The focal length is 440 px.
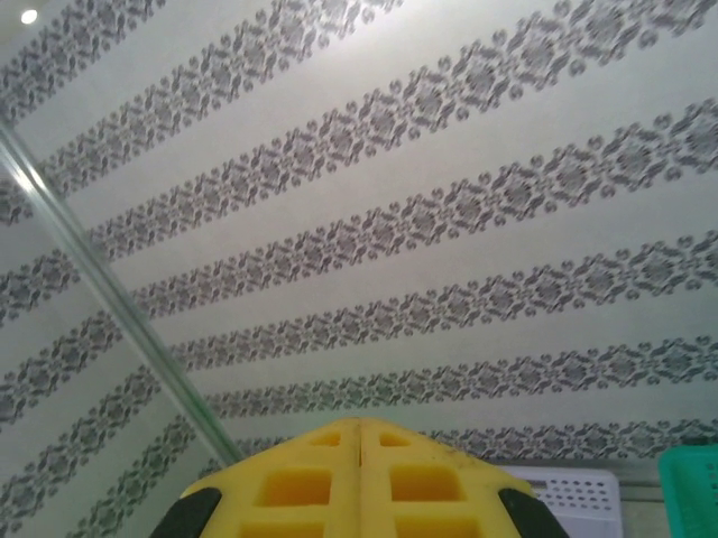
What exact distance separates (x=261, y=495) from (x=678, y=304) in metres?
0.585

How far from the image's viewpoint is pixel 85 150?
2.337 feet

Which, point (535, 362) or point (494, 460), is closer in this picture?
point (535, 362)

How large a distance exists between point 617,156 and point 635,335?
0.231m

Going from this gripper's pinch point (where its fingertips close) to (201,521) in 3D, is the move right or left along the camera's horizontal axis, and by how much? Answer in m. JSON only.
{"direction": "left", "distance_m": 0.021}

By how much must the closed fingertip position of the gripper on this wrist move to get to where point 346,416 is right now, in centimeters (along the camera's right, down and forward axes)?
(-2.5, 22.9, 72.3)

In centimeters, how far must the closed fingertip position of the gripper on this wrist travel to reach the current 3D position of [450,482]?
2.7

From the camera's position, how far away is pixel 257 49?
53.4 cm

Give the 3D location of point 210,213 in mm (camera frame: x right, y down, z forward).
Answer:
(-232, -94, 688)

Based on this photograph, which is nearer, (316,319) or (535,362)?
(535,362)

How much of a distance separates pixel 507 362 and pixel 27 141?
86.6cm

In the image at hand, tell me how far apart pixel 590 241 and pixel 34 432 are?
2.851 feet

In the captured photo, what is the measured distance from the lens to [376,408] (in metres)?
0.774

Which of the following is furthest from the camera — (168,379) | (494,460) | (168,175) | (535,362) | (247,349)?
(168,379)

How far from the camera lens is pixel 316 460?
0.237 feet

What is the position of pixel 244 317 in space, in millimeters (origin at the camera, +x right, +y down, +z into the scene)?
(-203, 78, 778)

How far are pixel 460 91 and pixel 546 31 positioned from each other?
9.7cm

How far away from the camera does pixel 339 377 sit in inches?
30.29

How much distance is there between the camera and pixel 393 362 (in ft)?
2.325

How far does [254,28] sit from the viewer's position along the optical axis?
52.2cm

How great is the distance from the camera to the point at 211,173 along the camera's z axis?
2.128 feet

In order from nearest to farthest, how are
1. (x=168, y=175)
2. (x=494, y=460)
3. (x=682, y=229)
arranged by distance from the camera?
(x=682, y=229) < (x=168, y=175) < (x=494, y=460)

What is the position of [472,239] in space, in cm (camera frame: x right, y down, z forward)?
(14.4, -4.4, 55.8)

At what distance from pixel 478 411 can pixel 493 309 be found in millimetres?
197

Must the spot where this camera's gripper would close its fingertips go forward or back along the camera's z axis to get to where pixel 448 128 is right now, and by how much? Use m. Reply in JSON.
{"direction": "forward", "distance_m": 0.409}

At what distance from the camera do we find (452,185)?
532 millimetres
